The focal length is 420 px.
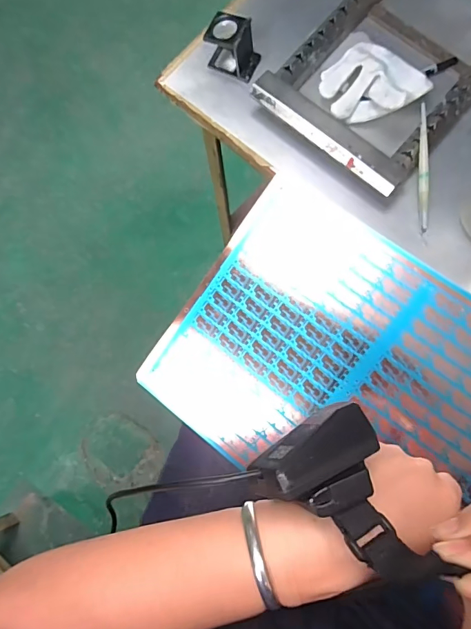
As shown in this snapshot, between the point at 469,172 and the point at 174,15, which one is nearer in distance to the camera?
the point at 469,172

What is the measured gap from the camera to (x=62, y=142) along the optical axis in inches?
43.51

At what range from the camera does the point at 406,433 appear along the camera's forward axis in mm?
363

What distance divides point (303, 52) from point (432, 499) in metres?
0.491

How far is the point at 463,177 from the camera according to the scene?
1.608 ft

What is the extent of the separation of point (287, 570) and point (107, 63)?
3.978ft

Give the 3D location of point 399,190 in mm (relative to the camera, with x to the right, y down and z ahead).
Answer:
(184, -139, 487)

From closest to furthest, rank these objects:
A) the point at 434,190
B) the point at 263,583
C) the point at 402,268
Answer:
the point at 263,583 < the point at 402,268 < the point at 434,190

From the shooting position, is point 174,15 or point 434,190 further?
point 174,15

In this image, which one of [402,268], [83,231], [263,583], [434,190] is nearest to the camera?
[263,583]

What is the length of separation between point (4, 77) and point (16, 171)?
0.804 ft

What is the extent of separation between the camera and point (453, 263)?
0.467m

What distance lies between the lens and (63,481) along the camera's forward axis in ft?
3.022

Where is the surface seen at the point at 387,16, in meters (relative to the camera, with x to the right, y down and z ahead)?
(0.184, -0.359, 0.538)

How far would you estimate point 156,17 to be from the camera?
1.116 metres

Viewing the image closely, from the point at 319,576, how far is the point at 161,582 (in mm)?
85

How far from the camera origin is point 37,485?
0.923m

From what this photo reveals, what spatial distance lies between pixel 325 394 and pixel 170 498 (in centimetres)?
18.6

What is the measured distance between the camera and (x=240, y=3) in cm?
56.1

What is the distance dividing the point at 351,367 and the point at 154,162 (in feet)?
2.862

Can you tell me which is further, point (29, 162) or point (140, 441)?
point (29, 162)

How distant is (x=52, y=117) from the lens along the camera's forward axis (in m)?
1.111

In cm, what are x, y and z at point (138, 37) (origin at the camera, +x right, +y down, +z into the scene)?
(-24.1, -68.7, 109.4)
